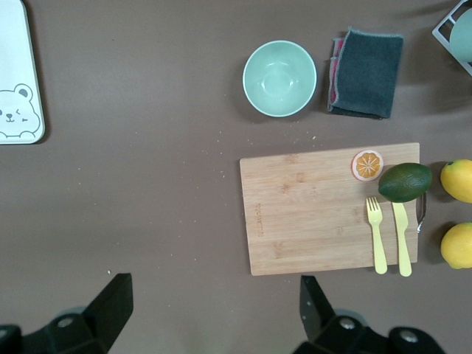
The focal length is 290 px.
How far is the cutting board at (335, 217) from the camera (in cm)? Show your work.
Real size ≈ 23.7 cm
Opposite edges: (329, 150), (340, 268)
Size in pixels = √((340 - 329)² + (268 - 150)²) = 119 px
Distance from the camera = focal length × real size / size in pixels = 290 × 23.7 / 119 = 57.8 cm
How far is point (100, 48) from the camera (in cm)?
51.9
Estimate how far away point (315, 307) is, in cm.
11.8
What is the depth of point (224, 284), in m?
0.599
